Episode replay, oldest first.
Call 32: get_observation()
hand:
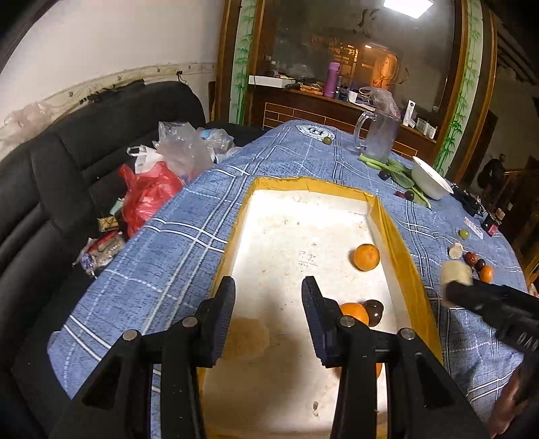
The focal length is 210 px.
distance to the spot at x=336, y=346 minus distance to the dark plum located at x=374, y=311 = -9.7 centimeters
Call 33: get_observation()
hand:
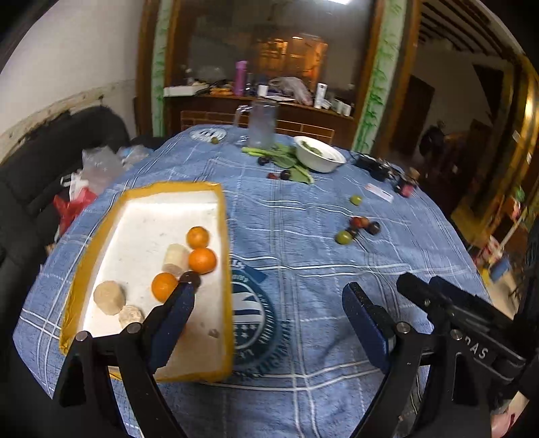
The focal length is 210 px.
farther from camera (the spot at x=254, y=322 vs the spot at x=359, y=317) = The spot at x=254, y=322
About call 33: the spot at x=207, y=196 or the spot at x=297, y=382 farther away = The spot at x=207, y=196
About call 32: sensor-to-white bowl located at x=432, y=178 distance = 36.4 centimeters
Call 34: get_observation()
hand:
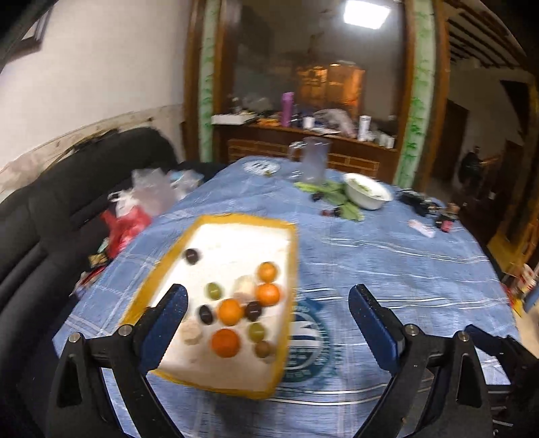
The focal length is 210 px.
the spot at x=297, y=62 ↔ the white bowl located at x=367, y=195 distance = 114.7 centimeters
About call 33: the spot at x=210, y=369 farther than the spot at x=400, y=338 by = 10.2 centimeters
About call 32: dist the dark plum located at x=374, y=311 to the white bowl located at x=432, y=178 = 39.7 centimeters
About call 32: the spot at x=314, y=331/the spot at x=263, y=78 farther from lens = The spot at x=263, y=78
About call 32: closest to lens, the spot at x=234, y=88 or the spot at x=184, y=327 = The spot at x=184, y=327
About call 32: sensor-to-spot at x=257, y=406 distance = 11.2 centimeters
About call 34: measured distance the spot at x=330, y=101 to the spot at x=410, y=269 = 120.1 centimeters
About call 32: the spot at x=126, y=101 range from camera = 64.4 centimeters
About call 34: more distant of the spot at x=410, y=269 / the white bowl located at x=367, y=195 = The white bowl located at x=367, y=195
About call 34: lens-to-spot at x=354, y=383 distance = 17.5 centimeters
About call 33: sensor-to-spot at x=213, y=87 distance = 107.5 centimeters
